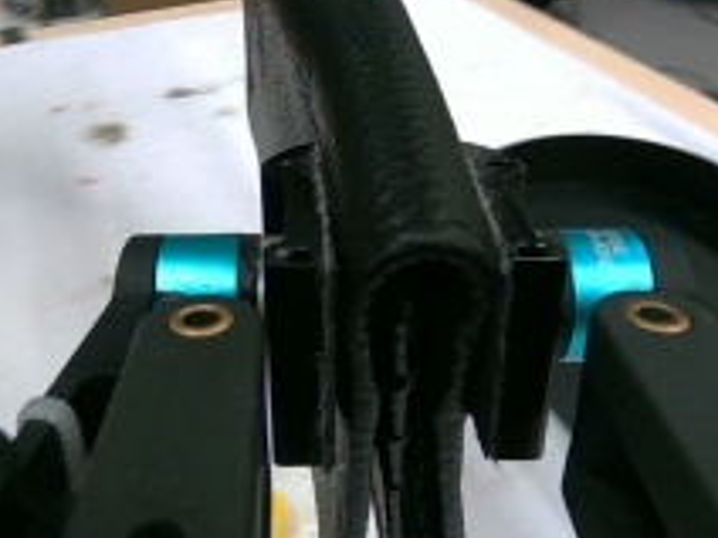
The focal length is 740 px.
depth at point <428, 526>: 9.7 centimeters
point <553, 296>–point <242, 336> distance: 3.6 centimeters
camera depth of point <462, 208>: 8.3 centimeters
viewer distance to point <55, 488>: 6.4 centimeters
distance camera to point <601, 69>: 56.5 centimeters
